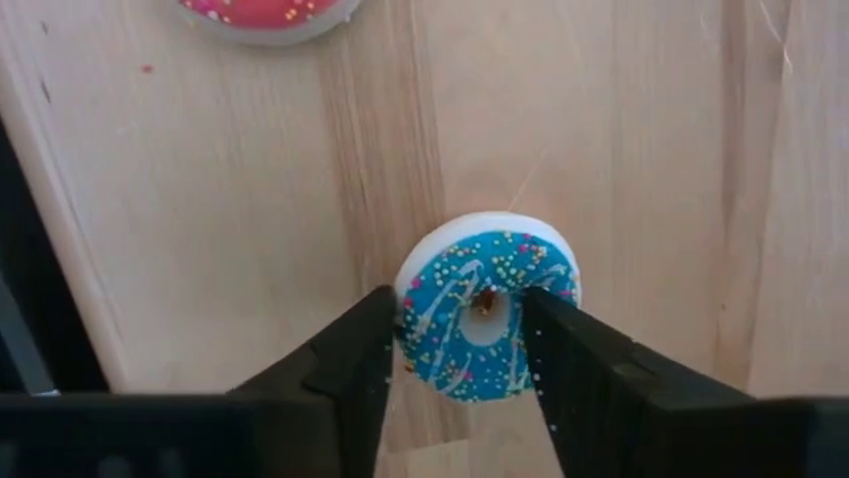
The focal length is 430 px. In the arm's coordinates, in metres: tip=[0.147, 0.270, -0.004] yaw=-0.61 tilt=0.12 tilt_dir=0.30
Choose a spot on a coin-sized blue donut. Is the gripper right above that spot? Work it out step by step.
Coin-sized blue donut: pixel (487, 312)
Where the gripper would land: (466, 310)
Offset right in the image ≈ 0.005 m
Offset up in the image ≈ 0.002 m
Image right, in the arm's axes = (cos(yaw), sin(yaw)) = (cos(-0.61), sin(-0.61)) = (0.820, -0.573)
Image up, in the arm's axes = (-sin(yaw), cos(yaw)) = (0.573, 0.820)
Move = offset right * image right + offset up * image up = 0.005 * (0.820, -0.573) + 0.002 * (0.573, 0.820) = (0.005, -0.001) m
Target = tip + move = (0.147, 0.270) + (0.005, -0.001) = (0.152, 0.269) m
Distance to move = sqrt(0.005^2 + (-0.001)^2) = 0.005 m
Lined up (within 0.02 m)? 0.005 < 0.02, so yes
